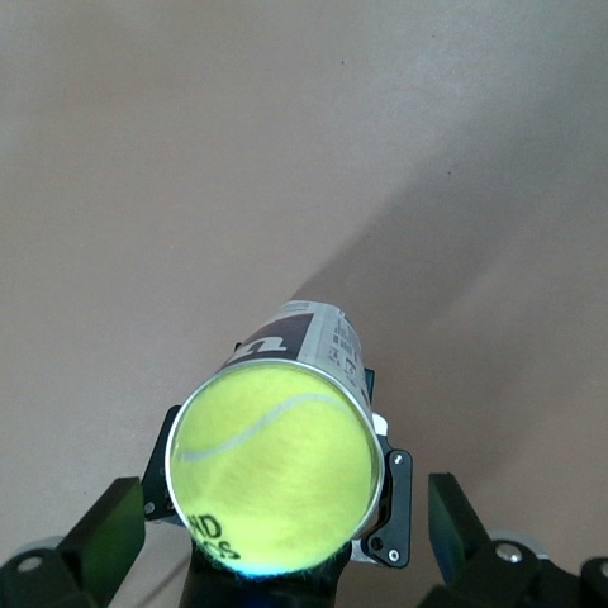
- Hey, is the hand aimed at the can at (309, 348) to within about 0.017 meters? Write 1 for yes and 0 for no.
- 0
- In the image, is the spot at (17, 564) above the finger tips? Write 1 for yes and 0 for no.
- 0.
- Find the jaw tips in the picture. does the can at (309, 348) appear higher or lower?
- The can at (309, 348) is higher in the picture.
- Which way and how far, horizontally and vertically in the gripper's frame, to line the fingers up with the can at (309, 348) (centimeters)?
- The in-plane displacement from the gripper axis to the can at (309, 348) amounts to 0.7 centimeters to the right and 4.0 centimeters up.
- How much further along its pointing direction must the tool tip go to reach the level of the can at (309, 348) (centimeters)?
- I'd say 3.0 centimeters.
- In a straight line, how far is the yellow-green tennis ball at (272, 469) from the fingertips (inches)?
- Around 0.4 inches to the yellow-green tennis ball at (272, 469).
